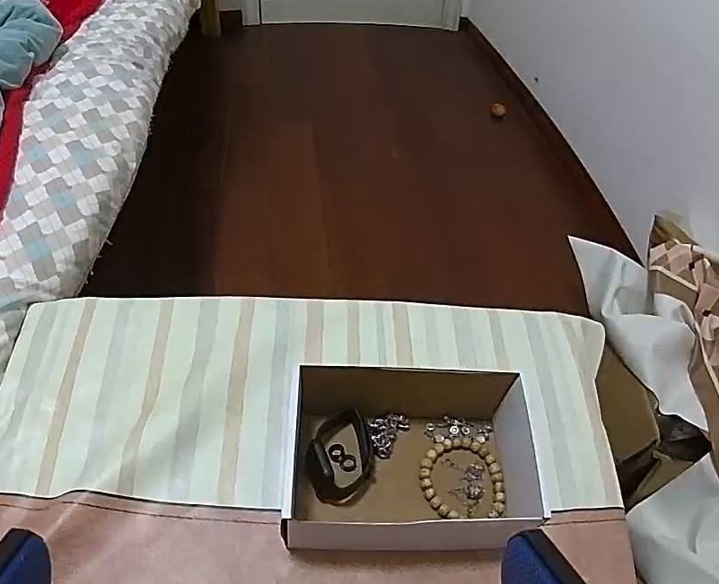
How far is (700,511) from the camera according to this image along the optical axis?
2.321 ft

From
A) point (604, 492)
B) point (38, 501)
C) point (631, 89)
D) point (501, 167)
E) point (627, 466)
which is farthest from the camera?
point (501, 167)

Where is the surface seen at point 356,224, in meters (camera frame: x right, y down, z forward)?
(-0.004, -0.160, 1.308)

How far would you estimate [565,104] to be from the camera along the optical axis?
60.61 inches

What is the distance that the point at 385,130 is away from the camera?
161.7 centimetres

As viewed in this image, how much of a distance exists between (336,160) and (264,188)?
234 mm

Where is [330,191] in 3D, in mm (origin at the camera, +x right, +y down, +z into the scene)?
(-68, -256, 1385)

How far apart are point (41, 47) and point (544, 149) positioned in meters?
1.430

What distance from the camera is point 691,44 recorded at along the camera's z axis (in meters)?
0.924

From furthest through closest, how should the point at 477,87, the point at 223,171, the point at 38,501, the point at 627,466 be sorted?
the point at 477,87 > the point at 223,171 > the point at 627,466 > the point at 38,501

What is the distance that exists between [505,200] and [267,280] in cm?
69.5

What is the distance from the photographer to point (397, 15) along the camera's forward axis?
7.356 feet

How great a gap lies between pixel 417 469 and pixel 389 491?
31mm

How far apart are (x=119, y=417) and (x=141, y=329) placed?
96 mm

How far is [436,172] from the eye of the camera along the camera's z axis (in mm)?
1493

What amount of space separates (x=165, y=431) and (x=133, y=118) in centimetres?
56.9

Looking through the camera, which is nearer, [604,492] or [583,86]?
[604,492]

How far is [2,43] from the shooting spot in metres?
0.681

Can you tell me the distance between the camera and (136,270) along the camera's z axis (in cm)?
114.3

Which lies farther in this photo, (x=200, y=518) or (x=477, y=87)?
(x=477, y=87)

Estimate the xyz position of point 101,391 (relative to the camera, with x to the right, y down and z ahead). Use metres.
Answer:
(-0.228, 0.085, 0.446)

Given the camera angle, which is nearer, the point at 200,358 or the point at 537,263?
the point at 200,358

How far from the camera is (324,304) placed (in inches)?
21.13
